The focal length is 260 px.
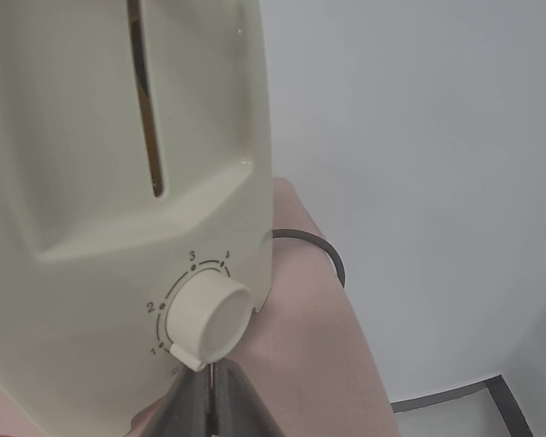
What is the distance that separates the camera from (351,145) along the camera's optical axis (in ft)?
1.061

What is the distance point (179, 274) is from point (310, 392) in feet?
0.230

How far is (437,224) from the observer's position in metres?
0.384

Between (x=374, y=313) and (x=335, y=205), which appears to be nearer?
(x=335, y=205)

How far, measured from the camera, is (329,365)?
0.341 ft

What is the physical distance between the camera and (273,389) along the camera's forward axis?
0.298 ft

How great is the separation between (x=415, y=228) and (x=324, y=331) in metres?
0.322

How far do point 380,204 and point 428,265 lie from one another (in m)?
0.156

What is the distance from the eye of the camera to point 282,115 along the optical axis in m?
0.302

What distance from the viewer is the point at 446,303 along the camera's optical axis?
462 mm

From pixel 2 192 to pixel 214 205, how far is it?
5.6 centimetres

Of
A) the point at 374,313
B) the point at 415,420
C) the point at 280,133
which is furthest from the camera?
the point at 415,420

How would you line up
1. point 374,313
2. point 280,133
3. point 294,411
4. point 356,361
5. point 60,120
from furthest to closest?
point 374,313 > point 280,133 > point 356,361 > point 294,411 > point 60,120

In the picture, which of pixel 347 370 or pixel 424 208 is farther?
pixel 424 208

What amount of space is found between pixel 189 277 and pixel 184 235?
12mm

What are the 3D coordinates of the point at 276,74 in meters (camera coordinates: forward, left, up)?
(0.283, -0.010, 0.164)

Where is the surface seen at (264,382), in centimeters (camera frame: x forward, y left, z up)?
(9.3, 0.1, -6.5)

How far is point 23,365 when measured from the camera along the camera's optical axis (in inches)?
1.33

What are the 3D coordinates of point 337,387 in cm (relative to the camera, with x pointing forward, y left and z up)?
(9.3, -2.8, -6.6)

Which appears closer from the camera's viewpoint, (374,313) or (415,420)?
(374,313)

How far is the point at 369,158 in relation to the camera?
0.332 m

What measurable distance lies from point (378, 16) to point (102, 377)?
391mm

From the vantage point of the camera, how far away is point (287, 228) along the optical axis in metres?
0.214
